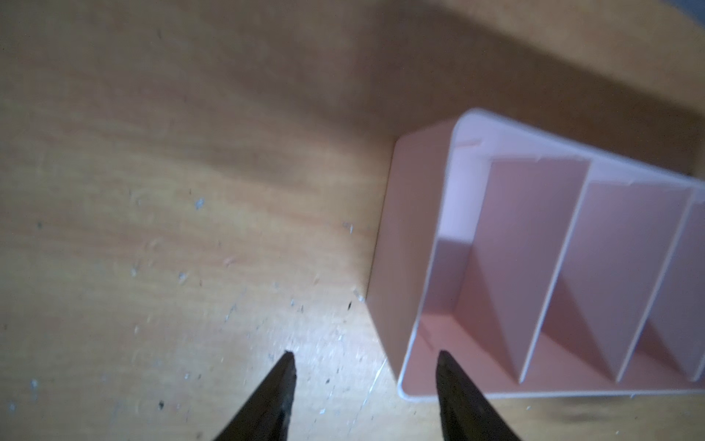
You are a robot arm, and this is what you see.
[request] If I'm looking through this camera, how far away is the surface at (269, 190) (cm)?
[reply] 14.7 cm
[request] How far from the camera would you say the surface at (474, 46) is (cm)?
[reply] 15.8 cm
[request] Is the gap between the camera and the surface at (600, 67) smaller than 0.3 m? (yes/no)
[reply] Yes
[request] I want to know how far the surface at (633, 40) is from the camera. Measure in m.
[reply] 0.185 m
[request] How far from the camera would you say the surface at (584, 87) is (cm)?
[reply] 18.3 cm
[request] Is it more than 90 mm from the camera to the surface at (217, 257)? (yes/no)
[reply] Yes
